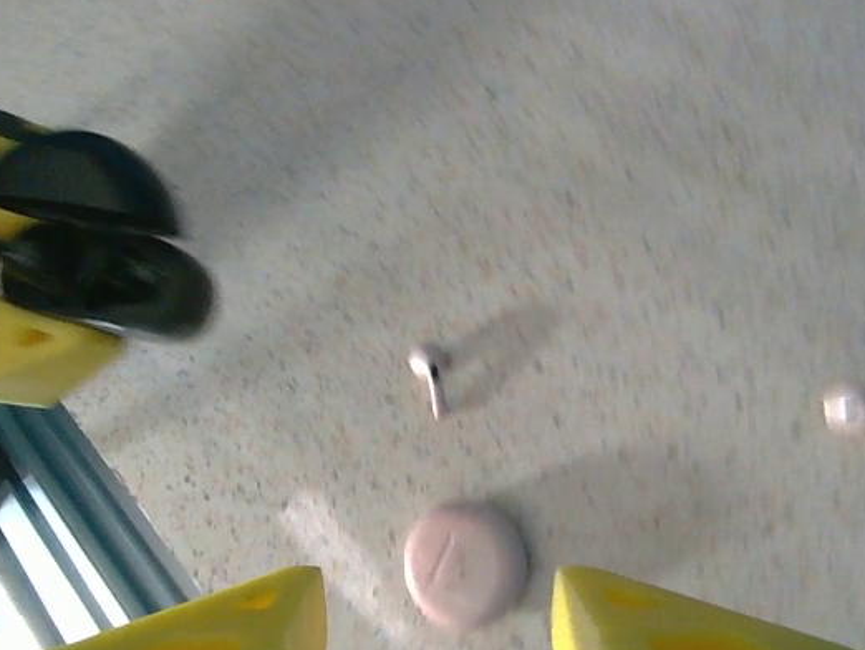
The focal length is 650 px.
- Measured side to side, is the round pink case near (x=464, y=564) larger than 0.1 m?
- no
